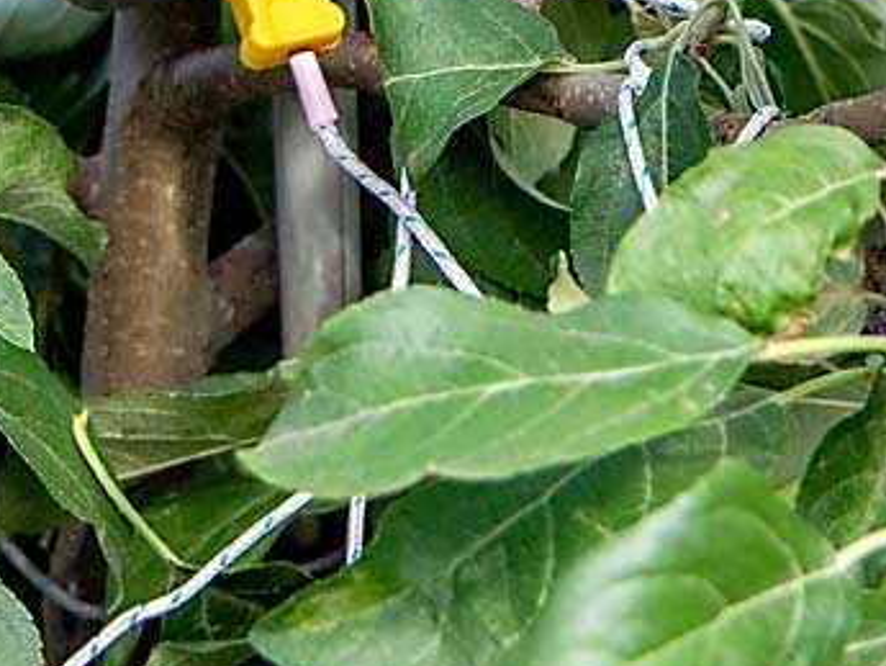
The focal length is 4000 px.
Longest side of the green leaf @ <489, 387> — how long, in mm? About 63 millimetres
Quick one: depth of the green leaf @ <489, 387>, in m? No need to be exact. About 0.49 metres
